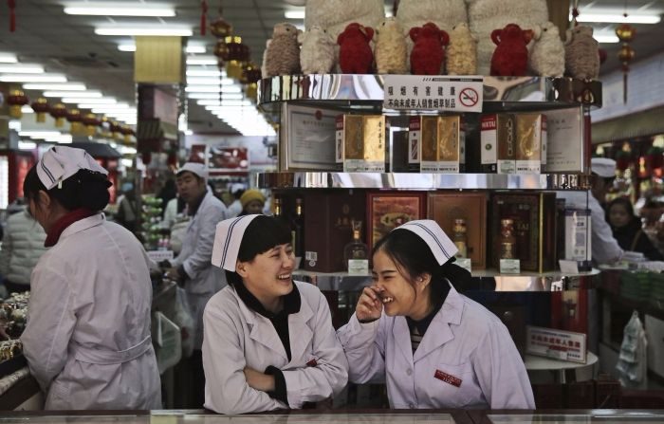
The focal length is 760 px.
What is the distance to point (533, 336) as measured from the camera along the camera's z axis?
3.72m

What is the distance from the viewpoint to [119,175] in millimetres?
27469

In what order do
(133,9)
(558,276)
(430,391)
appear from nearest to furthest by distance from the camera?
(430,391) < (558,276) < (133,9)

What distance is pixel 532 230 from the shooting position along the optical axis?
365 cm

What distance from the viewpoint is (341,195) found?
368 cm

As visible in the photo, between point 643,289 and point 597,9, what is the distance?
5.29 metres

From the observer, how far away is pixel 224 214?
6.25 metres

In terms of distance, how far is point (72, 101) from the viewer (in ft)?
63.3

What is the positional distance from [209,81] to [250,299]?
13.4 metres

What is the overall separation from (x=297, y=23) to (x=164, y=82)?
2.33 meters

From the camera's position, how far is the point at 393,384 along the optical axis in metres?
2.56

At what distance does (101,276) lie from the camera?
2.91 metres

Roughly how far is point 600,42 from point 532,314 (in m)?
8.75

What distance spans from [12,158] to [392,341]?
2121cm

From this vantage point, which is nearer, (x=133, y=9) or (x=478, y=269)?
(x=478, y=269)

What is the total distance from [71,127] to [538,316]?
55.5ft

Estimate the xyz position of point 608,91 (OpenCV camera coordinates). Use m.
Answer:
(5.06, -2.21, 13.85)

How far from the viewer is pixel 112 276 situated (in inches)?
116

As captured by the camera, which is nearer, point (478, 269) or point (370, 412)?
point (370, 412)

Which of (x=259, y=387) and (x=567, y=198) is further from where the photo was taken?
(x=567, y=198)

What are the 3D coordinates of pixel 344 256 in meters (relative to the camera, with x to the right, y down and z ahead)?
(0.06, 0.22, 3.67)

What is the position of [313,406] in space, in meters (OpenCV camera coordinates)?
(-0.06, 0.63, 2.45)

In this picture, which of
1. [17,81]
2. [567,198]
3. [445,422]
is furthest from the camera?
[17,81]
